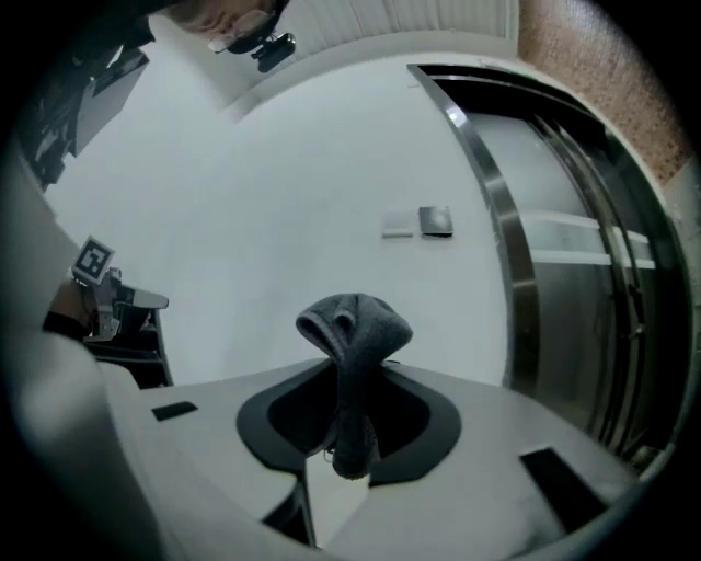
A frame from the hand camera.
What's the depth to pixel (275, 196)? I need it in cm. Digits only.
62
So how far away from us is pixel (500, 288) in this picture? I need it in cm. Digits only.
32
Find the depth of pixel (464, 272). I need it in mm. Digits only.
357
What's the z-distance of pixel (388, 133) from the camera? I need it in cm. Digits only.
57
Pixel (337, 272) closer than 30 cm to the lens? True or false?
False.
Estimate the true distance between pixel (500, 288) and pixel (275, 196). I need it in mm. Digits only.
826
